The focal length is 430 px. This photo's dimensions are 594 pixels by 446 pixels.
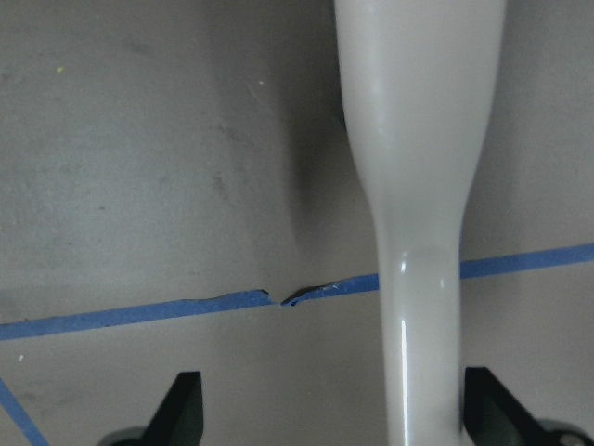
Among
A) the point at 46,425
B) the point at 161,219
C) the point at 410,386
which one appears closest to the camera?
the point at 410,386

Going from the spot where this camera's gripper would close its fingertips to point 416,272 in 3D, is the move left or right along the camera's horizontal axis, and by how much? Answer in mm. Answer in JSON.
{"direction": "right", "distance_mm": 22}

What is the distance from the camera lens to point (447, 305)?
128 mm

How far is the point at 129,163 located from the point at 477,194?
14.0 centimetres

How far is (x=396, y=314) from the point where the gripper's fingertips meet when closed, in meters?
0.05

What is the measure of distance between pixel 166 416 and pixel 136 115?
103mm

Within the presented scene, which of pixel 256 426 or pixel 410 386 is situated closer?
pixel 410 386

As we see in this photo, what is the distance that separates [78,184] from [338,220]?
0.11 metres

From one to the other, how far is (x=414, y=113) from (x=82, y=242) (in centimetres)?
14.8

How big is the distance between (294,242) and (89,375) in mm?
135

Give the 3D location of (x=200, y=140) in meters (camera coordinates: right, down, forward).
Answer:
(-0.038, -0.030, 0.162)

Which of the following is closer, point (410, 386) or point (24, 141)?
point (410, 386)

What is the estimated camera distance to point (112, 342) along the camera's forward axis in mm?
213

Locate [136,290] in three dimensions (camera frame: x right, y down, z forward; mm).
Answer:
(-76, 32, 197)

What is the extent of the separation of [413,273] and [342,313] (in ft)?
0.29

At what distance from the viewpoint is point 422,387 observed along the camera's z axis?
0.431ft

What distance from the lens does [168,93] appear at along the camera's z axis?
15.3 centimetres

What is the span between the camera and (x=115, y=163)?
6.52 inches

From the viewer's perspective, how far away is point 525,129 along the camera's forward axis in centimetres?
16.4

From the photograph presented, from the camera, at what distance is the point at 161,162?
16.6cm

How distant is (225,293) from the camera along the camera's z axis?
200mm

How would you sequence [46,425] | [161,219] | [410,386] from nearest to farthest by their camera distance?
[410,386], [161,219], [46,425]

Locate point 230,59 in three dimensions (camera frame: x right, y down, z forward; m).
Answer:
(-0.025, -0.055, 0.147)

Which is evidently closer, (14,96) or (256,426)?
(14,96)

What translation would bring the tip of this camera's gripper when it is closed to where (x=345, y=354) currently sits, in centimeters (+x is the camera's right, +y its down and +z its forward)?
(1.2, 1.0, 6.3)

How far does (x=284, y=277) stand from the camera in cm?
19.6

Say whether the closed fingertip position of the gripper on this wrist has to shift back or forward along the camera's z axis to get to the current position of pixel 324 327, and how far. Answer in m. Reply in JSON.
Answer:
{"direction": "forward", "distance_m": 0.053}
